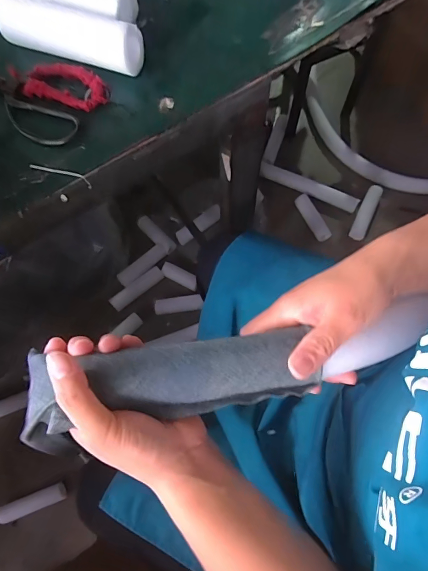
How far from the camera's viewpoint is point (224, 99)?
0.455 metres

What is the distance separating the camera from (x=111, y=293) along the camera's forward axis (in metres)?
1.074

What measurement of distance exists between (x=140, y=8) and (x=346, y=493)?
23.88 inches

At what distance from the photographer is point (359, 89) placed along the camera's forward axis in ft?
4.414

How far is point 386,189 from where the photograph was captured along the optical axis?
122.7cm

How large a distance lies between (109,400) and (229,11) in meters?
0.498

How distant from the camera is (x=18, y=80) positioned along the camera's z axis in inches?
17.87

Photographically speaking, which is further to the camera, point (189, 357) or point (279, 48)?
point (279, 48)

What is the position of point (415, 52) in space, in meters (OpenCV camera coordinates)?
(0.605, -0.677, 1.207)

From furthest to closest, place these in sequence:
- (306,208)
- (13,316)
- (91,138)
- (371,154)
1. (371,154)
2. (306,208)
3. (13,316)
4. (91,138)

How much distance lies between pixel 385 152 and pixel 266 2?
990 mm

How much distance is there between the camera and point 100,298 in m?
1.047

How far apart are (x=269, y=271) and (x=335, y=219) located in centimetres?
75.2

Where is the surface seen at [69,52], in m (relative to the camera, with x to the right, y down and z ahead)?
(-0.166, -0.258, 0.461)

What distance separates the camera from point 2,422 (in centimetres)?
97.1

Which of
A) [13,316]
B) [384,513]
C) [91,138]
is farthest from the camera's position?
[13,316]

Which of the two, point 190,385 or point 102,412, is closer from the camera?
point 102,412

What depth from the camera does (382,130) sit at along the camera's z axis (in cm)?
132.6

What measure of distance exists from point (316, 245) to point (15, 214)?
0.922 meters

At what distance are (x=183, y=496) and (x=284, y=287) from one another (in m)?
0.345

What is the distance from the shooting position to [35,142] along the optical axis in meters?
0.423

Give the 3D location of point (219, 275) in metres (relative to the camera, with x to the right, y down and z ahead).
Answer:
(0.008, -0.009, 0.529)

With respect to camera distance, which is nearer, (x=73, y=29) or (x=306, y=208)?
(x=73, y=29)
